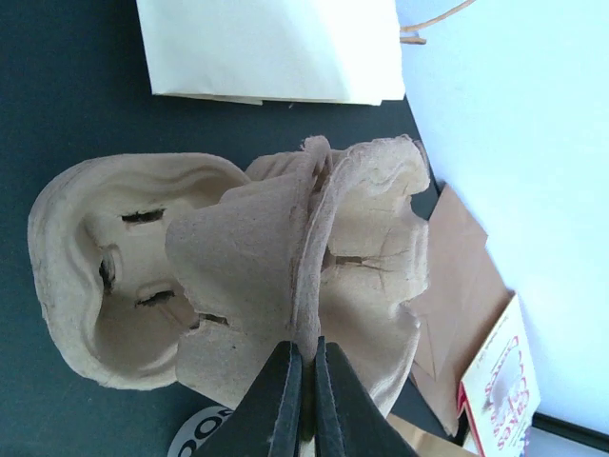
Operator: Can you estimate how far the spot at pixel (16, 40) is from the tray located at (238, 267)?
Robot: 188 mm
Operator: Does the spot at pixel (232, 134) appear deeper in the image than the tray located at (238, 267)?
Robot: yes
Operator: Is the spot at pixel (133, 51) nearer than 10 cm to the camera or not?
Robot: no
